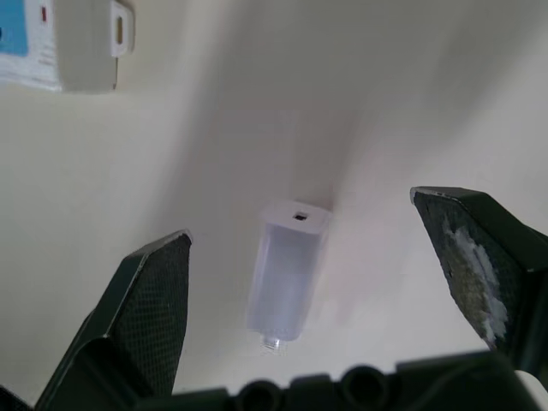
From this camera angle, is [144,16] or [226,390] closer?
[226,390]

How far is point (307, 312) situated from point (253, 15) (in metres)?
0.130

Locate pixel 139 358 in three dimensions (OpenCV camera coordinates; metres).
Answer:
(-0.026, 0.031, 0.067)

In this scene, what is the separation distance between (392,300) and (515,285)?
86mm

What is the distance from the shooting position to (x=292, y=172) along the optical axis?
149 mm

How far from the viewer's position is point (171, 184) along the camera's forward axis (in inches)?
6.53

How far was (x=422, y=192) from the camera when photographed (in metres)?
0.097

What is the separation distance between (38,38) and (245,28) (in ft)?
0.276

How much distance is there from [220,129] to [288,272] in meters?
0.071

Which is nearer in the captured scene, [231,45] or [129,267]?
[129,267]

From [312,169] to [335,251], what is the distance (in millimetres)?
37

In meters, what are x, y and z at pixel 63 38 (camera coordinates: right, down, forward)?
(-0.084, -0.068, 0.137)

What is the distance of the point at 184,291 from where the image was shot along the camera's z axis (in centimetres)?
9.6

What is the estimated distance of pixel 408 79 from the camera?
0.416 feet

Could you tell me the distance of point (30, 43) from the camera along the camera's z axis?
0.137m

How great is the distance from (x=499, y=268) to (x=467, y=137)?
0.078m

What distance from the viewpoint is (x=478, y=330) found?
75 millimetres

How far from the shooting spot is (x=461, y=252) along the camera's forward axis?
0.078 meters

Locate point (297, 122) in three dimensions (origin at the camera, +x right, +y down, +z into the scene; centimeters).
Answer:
(1.2, -3.5, 14.4)

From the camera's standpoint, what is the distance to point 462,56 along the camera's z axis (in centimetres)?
12.0

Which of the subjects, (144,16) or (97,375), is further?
(144,16)
